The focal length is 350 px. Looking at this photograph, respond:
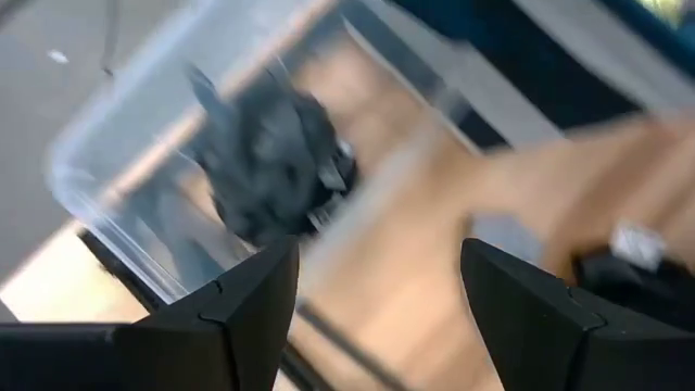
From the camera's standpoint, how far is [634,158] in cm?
38.6

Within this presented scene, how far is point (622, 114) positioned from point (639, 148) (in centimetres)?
26.9

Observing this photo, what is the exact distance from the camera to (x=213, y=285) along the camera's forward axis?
7.4cm

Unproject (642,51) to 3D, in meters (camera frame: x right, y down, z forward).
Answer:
(0.122, -0.062, 0.145)

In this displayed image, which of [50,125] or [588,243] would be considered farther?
[50,125]

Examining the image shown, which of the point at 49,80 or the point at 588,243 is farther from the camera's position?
the point at 49,80

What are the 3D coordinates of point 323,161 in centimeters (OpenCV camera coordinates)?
(-2.5, -3.5, 32.2)

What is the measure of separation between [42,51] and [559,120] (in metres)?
1.780

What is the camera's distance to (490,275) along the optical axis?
8.7cm

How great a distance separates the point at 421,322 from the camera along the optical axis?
1.229 ft

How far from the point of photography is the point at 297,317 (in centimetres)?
37.3

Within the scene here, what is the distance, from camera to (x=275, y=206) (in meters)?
0.323

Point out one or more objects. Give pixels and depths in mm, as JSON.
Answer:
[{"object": "dark shorts", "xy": [272, 163], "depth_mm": 312}]

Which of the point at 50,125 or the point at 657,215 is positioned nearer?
the point at 657,215

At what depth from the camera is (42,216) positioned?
1260 mm

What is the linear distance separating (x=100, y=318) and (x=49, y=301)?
5.9cm

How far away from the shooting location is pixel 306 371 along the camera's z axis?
1.178ft

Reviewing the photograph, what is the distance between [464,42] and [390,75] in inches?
7.04
